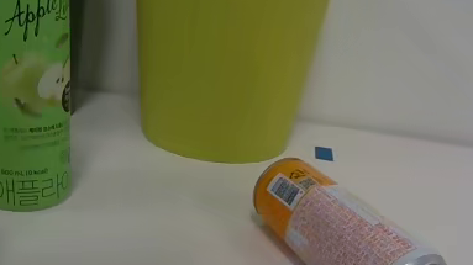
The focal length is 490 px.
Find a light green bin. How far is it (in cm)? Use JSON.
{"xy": [232, 4], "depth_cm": 38.8}
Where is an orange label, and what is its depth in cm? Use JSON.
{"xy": [276, 195], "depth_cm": 32.9}
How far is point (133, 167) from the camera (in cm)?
43.2
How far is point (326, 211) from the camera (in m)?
0.294
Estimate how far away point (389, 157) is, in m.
0.536
